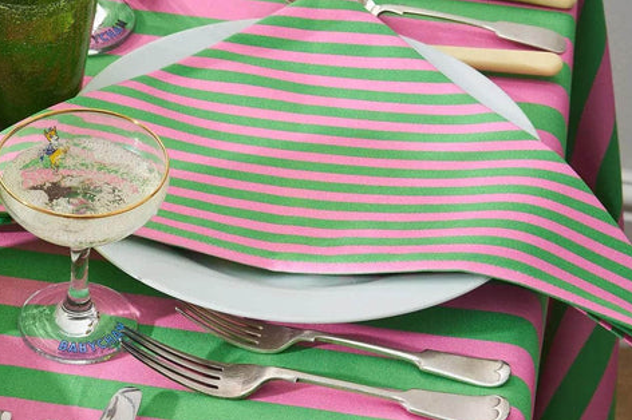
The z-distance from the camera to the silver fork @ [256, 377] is 129.7 cm.
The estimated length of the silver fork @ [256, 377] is 18.9 cm.
